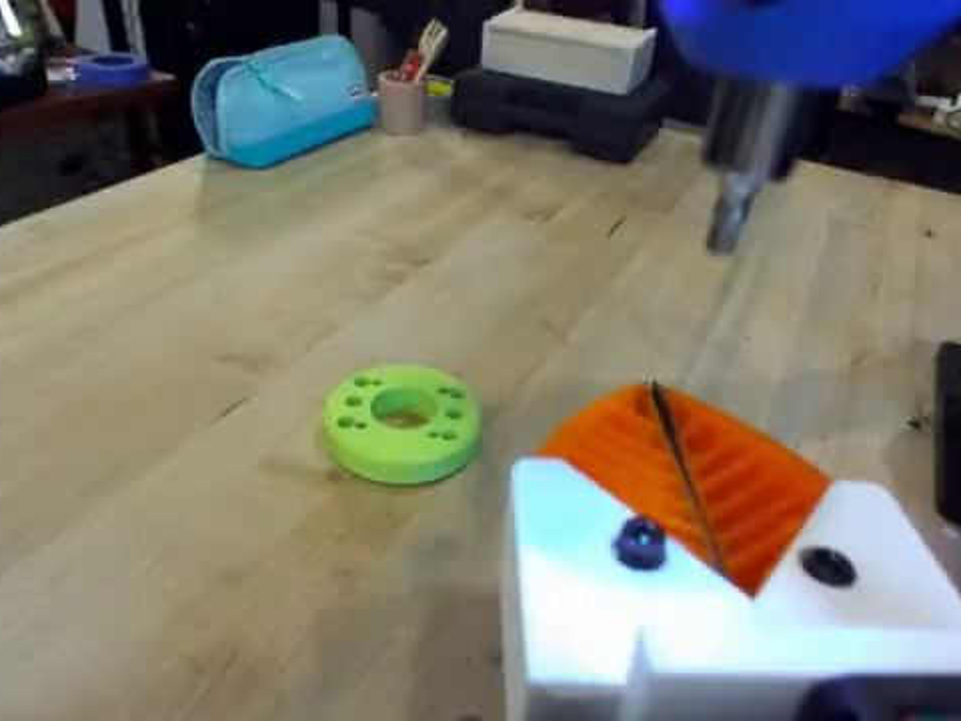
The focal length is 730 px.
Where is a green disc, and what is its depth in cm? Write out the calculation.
Location: (399, 411)
Edges: (325, 424), (479, 424)
Size in the image = 479 − 325 = 154 px
Actual size ≈ 8.7 cm
Depth = focal length × actual size ÷ size in the image = 730 × 8.7 ÷ 154 = 41.2 cm
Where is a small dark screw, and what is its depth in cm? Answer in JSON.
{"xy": [639, 539], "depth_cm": 13.7}
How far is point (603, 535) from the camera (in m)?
0.14
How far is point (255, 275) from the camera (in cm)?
58.5
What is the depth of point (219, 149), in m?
0.77
